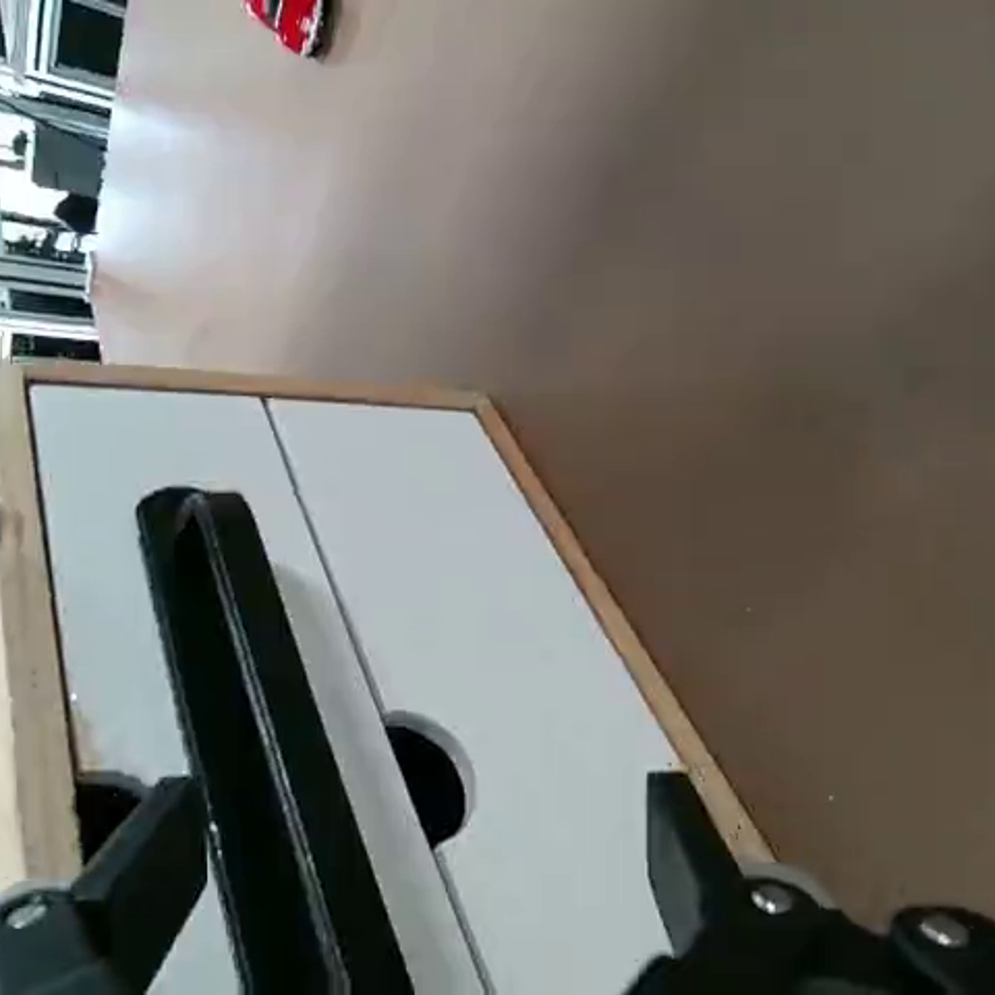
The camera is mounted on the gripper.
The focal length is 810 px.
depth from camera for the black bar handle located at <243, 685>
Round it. about 20 centimeters
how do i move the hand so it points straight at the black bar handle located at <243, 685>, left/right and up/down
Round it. left 5 centimeters, up 0 centimeters
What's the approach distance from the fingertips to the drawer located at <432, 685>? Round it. about 9 centimeters
